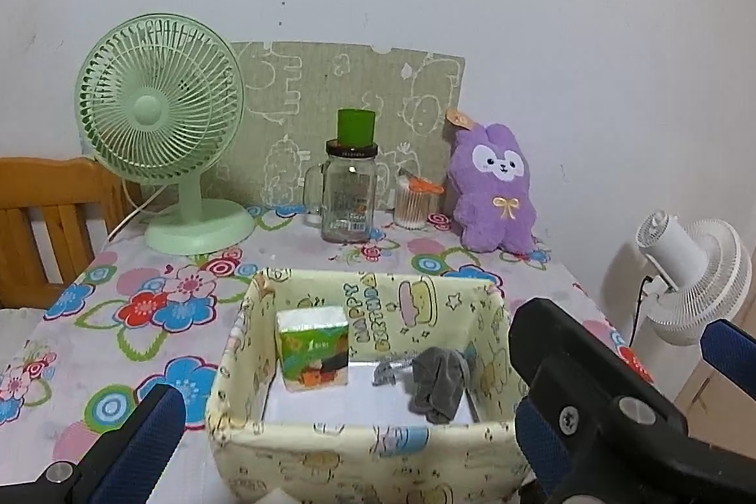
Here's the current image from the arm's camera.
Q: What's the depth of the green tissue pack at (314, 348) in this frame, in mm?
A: 294
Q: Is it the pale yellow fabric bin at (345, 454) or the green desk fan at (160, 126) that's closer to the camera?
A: pale yellow fabric bin
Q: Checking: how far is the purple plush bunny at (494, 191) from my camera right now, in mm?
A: 562
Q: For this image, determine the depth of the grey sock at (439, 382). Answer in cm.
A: 28.5
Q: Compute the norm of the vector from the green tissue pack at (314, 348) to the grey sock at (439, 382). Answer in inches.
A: 3.8
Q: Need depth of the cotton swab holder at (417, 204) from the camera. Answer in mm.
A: 614
